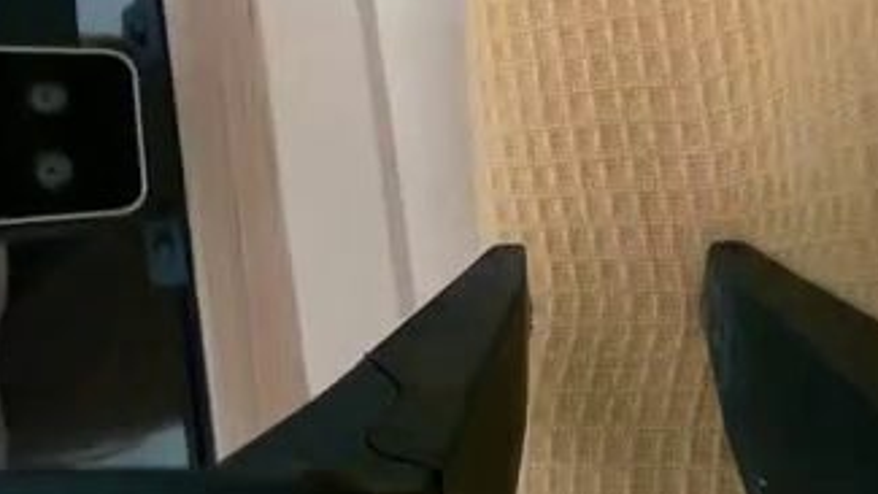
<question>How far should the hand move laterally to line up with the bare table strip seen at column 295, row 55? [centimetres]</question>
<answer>My estimate is 6.6 centimetres to the left.</answer>
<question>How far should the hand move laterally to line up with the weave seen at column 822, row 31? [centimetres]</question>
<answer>My estimate is 2.3 centimetres to the right.</answer>
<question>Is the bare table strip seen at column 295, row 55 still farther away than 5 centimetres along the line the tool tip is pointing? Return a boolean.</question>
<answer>true</answer>
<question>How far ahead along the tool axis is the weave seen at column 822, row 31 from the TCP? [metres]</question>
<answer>0.008 metres forward.</answer>
